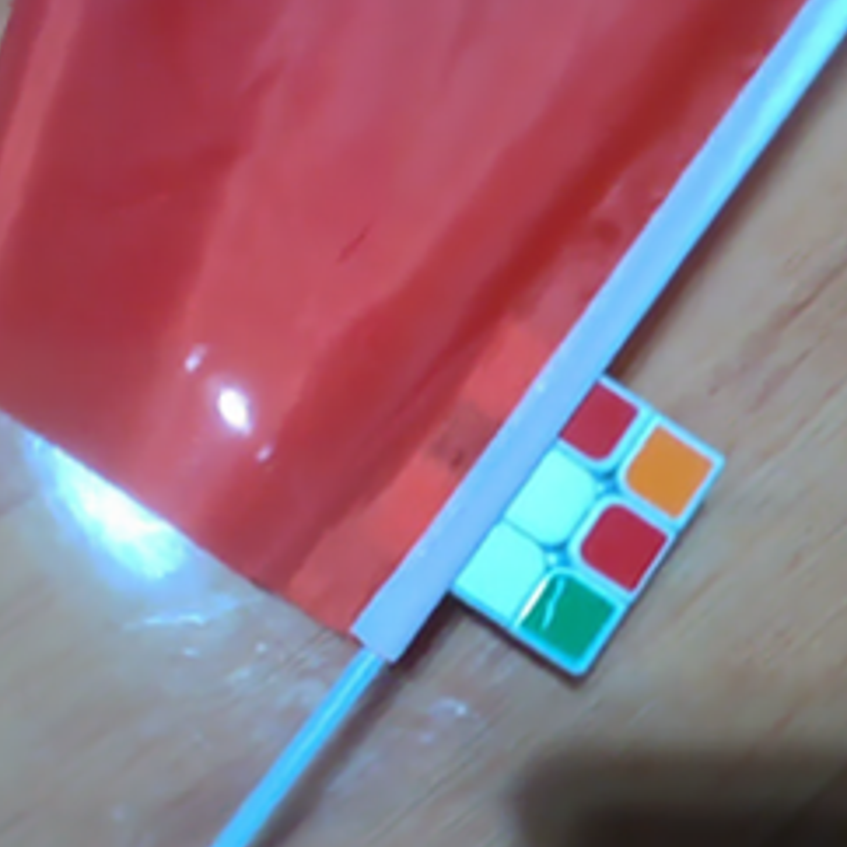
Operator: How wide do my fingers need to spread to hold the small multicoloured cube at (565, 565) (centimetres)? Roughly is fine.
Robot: 3
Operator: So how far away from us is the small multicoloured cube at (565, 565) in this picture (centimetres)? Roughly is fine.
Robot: 33
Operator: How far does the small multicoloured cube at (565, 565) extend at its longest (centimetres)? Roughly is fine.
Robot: 5
